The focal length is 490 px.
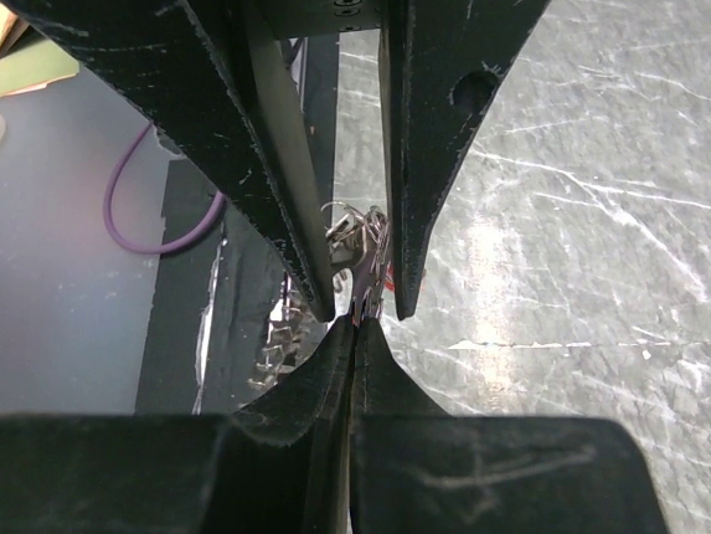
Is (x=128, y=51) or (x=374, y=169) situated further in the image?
(x=374, y=169)

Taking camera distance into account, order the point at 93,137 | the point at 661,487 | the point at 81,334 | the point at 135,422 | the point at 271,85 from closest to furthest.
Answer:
the point at 135,422
the point at 271,85
the point at 661,487
the point at 81,334
the point at 93,137

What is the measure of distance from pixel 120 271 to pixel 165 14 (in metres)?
0.44

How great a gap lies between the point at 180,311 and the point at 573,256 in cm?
34.4

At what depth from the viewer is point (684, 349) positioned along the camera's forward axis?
37.0 centimetres

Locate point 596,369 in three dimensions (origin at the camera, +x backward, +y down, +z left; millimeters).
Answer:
(-373, 80, -188)

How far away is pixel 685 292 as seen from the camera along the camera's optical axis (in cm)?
38.7

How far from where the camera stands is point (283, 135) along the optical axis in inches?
4.06

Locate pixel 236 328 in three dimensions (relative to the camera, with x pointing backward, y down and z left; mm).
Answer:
(-420, 52, 101)

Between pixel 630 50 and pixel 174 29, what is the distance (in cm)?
56.4

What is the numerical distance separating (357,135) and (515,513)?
482 millimetres

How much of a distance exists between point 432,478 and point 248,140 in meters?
0.07

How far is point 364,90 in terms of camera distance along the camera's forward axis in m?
0.51

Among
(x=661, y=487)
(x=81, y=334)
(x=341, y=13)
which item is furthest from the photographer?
(x=81, y=334)

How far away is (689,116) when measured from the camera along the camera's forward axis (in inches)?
17.81

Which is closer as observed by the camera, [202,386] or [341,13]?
[341,13]

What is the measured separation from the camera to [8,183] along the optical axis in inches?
20.18

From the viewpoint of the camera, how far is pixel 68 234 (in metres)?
0.48

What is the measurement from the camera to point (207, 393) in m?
0.40

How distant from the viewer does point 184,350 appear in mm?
415

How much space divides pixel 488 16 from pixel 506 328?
1.164ft

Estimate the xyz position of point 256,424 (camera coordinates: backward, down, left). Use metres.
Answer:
(-0.071, 0.023, 0.014)

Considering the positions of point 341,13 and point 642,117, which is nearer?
point 341,13
